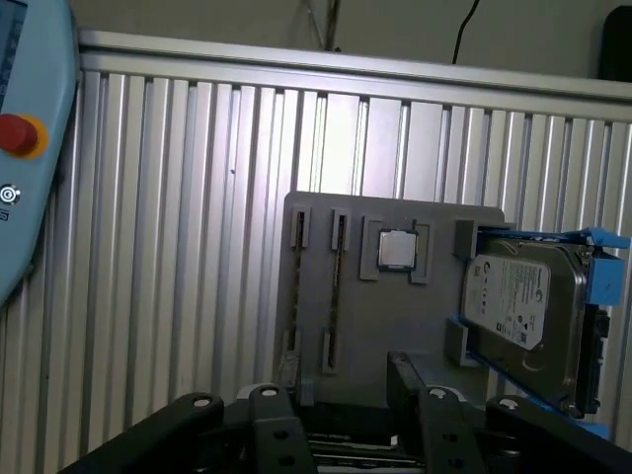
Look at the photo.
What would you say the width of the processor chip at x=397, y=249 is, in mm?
33 mm or so.
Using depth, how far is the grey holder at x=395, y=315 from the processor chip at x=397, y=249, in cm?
Estimated: 6.4 cm.
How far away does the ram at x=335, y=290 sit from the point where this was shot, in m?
Roughly 0.356 m from the viewpoint.
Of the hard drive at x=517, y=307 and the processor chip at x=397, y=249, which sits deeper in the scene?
The processor chip is farther.
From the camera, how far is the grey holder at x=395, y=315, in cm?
The depth is 36.4 cm.
